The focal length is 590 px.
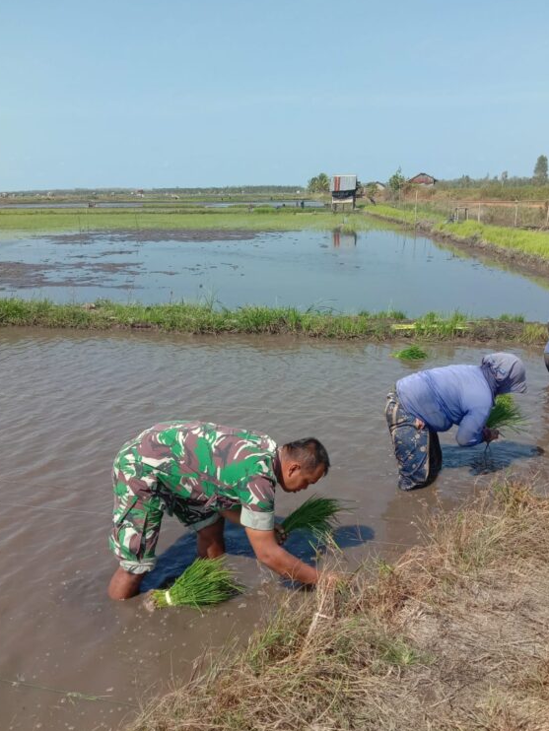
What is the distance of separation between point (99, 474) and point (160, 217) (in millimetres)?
39875

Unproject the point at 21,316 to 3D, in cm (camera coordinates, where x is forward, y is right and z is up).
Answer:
(1011, -430, 83)

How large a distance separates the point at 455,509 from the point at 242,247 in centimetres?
2193

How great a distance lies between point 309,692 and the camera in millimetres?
2167

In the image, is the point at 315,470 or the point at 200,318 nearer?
the point at 315,470

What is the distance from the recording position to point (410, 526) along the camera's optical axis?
4.10 m

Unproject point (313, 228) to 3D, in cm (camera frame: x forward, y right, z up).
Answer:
(3465, 230, 802)

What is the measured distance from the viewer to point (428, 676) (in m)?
2.28

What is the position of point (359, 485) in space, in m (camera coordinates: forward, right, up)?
(4.61, 0.66, -0.94)

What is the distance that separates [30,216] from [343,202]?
25.9 meters

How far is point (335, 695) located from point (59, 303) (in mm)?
10749

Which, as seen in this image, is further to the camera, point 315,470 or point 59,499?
point 59,499

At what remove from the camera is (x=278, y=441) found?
5.38m

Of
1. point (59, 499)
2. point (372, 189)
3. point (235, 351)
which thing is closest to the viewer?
point (59, 499)

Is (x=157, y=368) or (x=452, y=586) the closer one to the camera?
(x=452, y=586)

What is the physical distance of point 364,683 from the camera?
2.22 metres

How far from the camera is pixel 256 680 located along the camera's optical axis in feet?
7.08

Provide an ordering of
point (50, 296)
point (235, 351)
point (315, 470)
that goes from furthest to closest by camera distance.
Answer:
point (50, 296)
point (235, 351)
point (315, 470)

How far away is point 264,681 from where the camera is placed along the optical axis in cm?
215

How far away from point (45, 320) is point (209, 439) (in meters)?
7.99

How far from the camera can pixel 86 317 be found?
1007cm

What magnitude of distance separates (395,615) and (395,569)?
0.88 ft

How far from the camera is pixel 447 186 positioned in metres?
64.3
